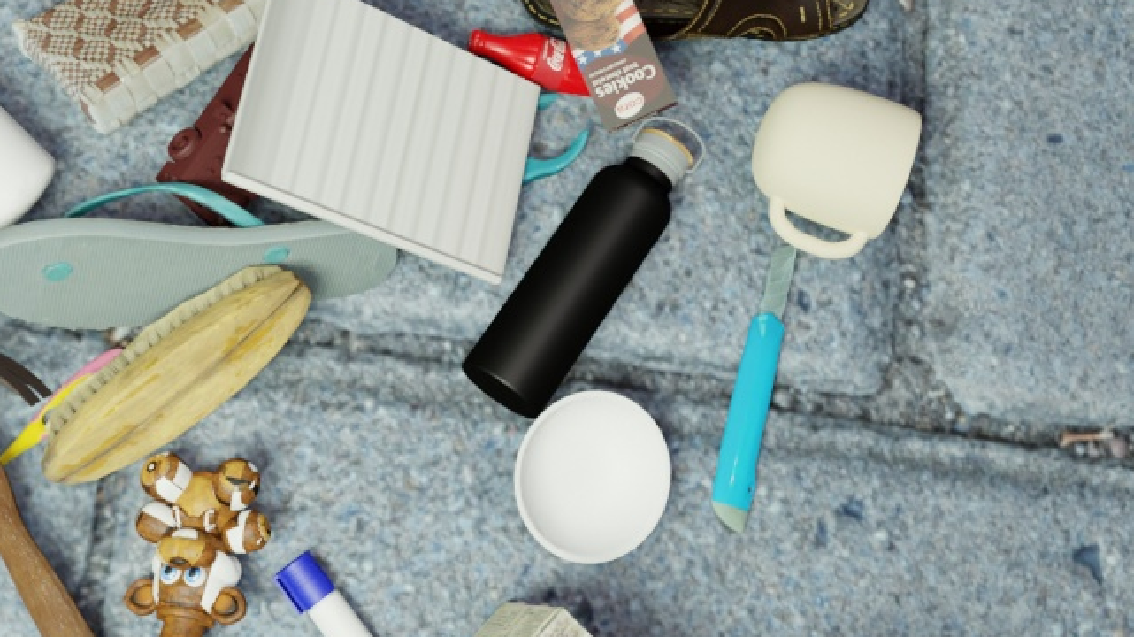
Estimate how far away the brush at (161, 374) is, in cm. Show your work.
Edges: (43, 474), (300, 278)
True span parallel to the image plane ≈ 20.0 cm
Span in the image = √((300 − 43)² + (474 − 278)²) = 323 px
Focal length ≈ 1620 px
Distance from the camera = focal length × true span / span in the image = 1620 × 20.0 / 323 = 100.3 cm
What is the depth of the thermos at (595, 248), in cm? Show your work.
Edges: (686, 125), (493, 400)
True span parallel to the image plane ≈ 22.6 cm
Span in the image = √((686 − 493)² + (400 − 125)²) = 336 px
Distance from the camera = focal length × true span / span in the image = 1620 × 22.6 / 336 = 109.0 cm
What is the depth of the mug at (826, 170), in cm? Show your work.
Edges: (833, 84), (833, 259)
True span parallel to the image plane ≈ 12.2 cm
Span in the image = 259 − 84 = 175 px
Distance from the camera = focal length × true span / span in the image = 1620 × 12.2 / 175 = 112.9 cm
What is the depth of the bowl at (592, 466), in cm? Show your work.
Edges: (592, 390), (592, 564)
True span parallel to the image plane ≈ 11.5 cm
Span in the image = 564 − 390 = 174 px
Distance from the camera = focal length × true span / span in the image = 1620 × 11.5 / 174 = 107.1 cm
